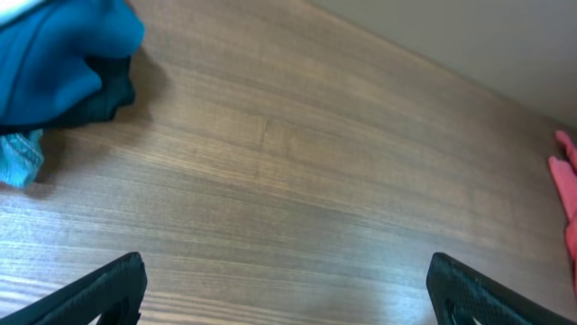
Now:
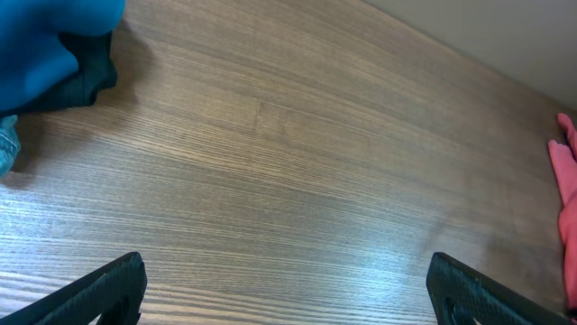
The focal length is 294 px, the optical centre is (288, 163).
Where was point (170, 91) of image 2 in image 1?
[183, 110]
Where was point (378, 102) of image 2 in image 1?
[379, 120]
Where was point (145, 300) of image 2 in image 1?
[155, 307]
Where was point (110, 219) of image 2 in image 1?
[124, 229]
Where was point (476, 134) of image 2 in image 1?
[476, 151]
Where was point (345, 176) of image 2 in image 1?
[350, 190]
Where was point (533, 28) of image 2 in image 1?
[523, 51]
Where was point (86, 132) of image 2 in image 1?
[104, 146]
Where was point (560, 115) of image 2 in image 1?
[558, 132]
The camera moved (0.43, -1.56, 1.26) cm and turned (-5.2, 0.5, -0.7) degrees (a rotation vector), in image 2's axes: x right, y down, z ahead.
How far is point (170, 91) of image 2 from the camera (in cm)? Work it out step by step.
Match in image 1: (183, 110)
Lens distortion: small
Without the rotation = (183, 110) rotated by (5.2, -0.5, 0.7) degrees = (179, 80)
Disparity in y = 80 − 91 = -11 px
Pixels from centre = 80 − 163 = -83 px
Depth = (focal length × move down − pixels from centre × move ahead) ÷ disparity = (294 × (-1.56) − (-83) × 1.26) ÷ (-11) = (-458.64 − (-104.58)) ÷ (-11) = -354.06 ÷ (-11) = 32.2 cm
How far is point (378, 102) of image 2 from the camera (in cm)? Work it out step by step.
Match in image 1: (379, 120)
Lens distortion: small
Without the rotation = (379, 120) rotated by (5.2, -0.5, 0.7) degrees = (378, 94)
Disparity in y = 94 − 102 = -8 px, too small to triangulate
Depth by eye ≈ 45.6 cm
